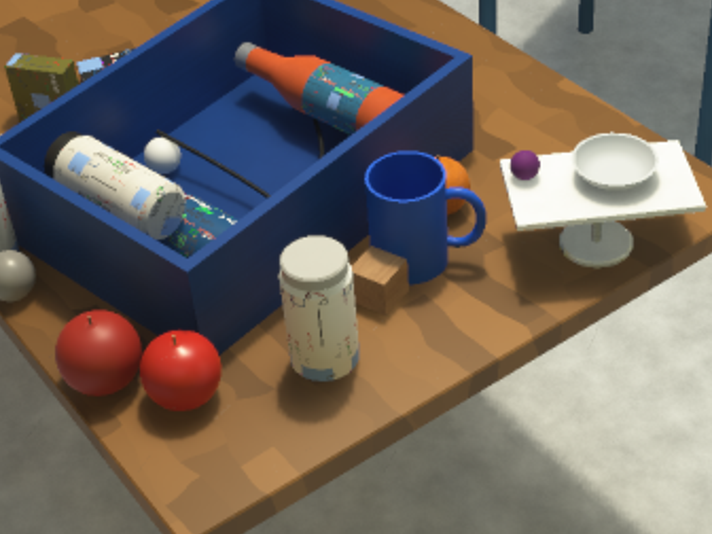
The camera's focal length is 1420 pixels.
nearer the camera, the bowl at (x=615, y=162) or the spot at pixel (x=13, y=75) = bowl at (x=615, y=162)
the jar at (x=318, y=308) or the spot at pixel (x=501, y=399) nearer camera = jar at (x=318, y=308)
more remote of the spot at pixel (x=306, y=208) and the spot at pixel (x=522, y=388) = spot at pixel (x=522, y=388)
